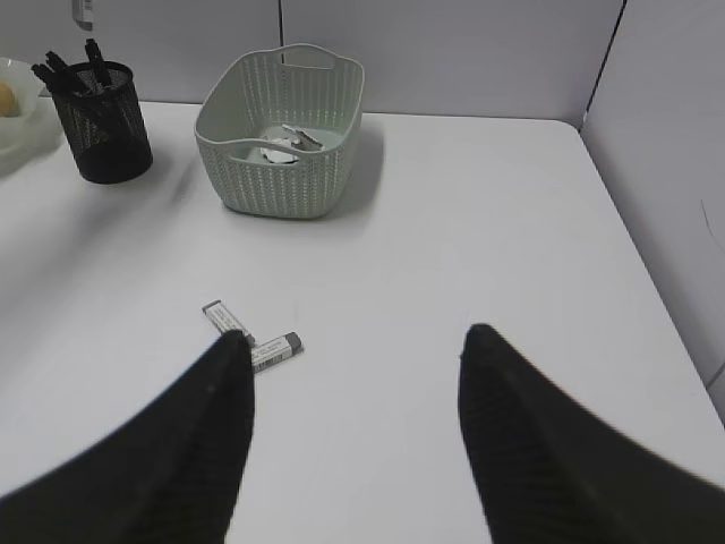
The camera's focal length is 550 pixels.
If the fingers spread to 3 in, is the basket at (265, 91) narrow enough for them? no
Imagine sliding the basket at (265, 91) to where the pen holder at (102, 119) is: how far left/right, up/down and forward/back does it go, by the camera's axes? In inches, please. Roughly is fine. left 5 in; down 2 in; back 4 in
